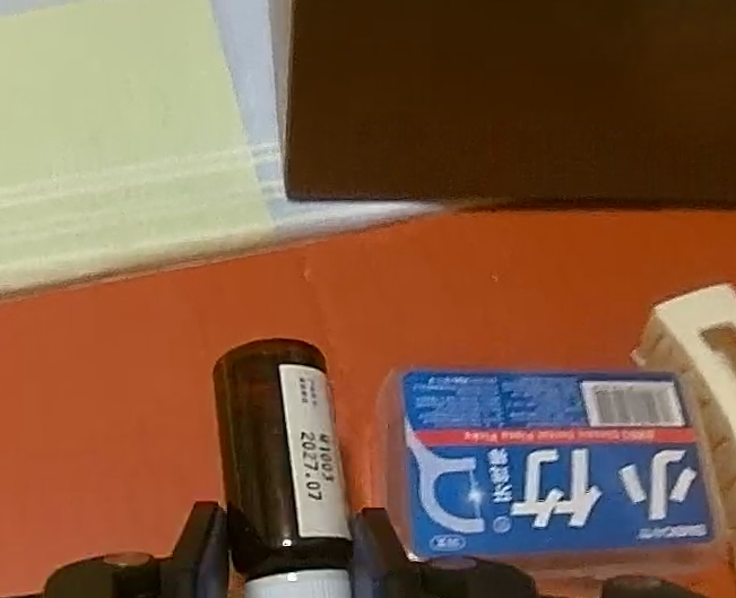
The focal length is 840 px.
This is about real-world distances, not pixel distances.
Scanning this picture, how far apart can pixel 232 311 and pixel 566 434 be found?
0.10m

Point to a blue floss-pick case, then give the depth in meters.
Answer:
(551, 475), 0.191 meters

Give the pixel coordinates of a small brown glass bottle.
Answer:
(282,452)

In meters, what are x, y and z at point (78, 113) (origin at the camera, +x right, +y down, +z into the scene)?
(-0.102, -0.067, 0.282)

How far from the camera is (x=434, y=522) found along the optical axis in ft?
0.60

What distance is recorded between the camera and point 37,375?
22.5cm

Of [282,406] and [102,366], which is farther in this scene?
[102,366]

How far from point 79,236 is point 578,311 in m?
0.16

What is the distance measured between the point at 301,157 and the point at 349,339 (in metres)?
0.06

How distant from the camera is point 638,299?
0.27 metres

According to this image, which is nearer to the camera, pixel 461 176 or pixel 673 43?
pixel 673 43

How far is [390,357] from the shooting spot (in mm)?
243

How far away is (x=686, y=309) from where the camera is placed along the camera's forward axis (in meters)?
0.23

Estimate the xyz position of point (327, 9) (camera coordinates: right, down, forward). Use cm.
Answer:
(-1.0, -7.3, 20.5)

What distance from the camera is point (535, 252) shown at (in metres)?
0.27

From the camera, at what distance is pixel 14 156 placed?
0.27m

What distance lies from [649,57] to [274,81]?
13.7 cm

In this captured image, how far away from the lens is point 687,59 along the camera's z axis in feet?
0.75

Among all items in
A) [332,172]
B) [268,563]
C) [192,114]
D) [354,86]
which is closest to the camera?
[268,563]
